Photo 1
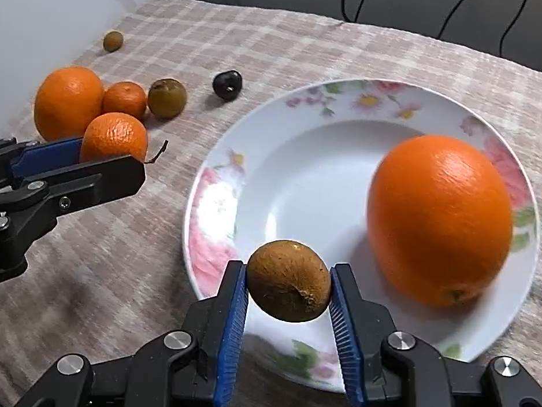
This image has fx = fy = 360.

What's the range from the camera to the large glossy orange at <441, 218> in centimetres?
11.9 centimeters
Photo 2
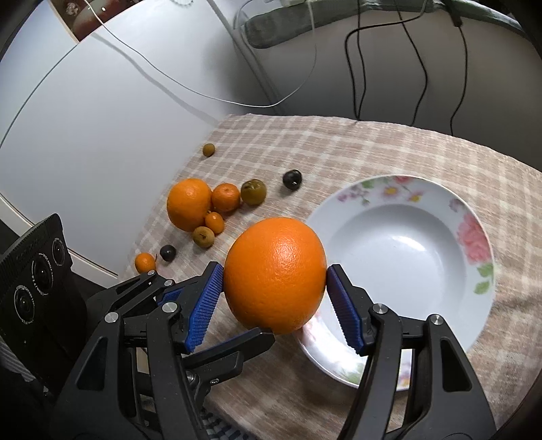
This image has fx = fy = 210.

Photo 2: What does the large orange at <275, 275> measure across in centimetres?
6.0 centimeters
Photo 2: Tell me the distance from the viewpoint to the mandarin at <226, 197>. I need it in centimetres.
26.6 centimeters
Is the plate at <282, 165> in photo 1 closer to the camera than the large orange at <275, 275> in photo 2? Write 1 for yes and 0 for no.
0
